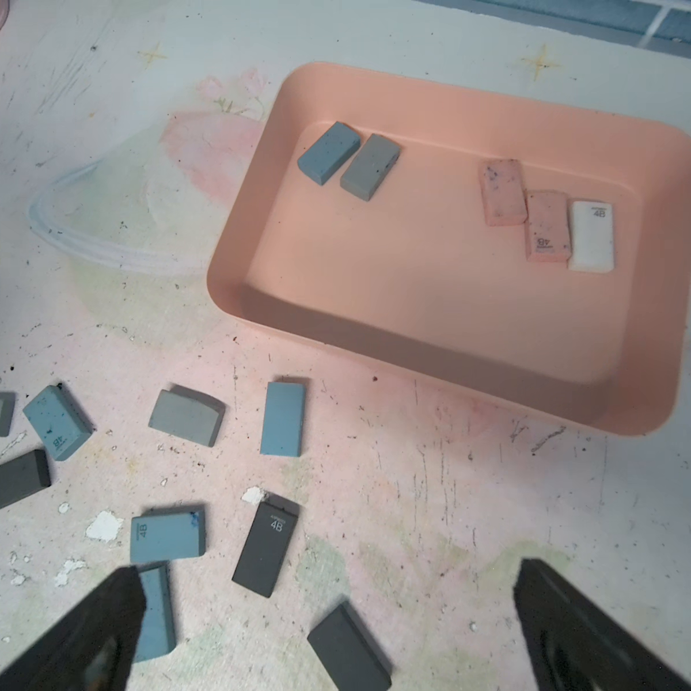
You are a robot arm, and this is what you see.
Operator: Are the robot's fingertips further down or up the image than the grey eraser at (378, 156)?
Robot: down
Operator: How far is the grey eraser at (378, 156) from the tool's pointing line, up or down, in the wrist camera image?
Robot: up: 0.082 meters
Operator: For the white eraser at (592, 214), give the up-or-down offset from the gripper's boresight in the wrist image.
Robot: up: 0.050 meters
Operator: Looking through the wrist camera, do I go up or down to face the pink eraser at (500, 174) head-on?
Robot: up
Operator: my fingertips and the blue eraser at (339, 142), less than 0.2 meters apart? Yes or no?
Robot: no
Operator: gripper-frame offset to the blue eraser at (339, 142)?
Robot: right: 0.014 meters / up: 0.092 meters / forward: 0.275 meters
